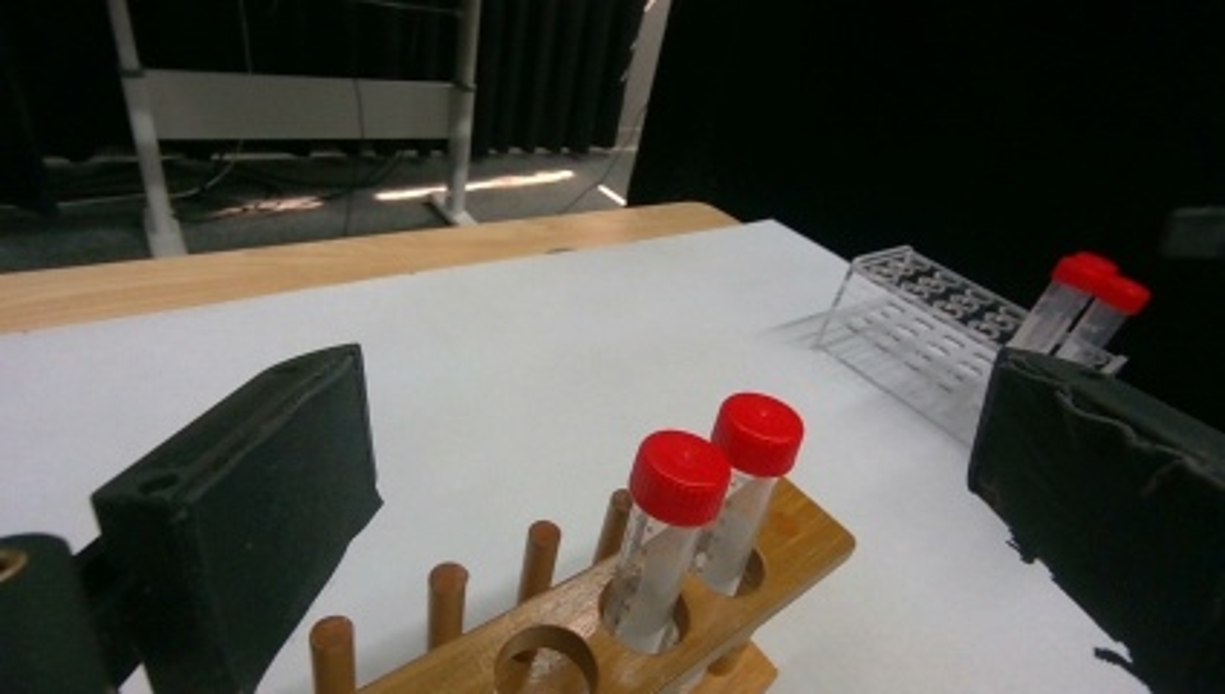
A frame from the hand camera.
Suppose the fingers open to 40 mm. Is the red cap @ (758, 426) narrow enough to slip between them? Yes
How should the red-capped graduated tube @ (683, 469) be displaced, using the camera's left/right, up/down and forward/back directions, so that it sits where the red cap @ (758, 426) is? Right: 20 mm; up: 7 mm; forward: 16 mm
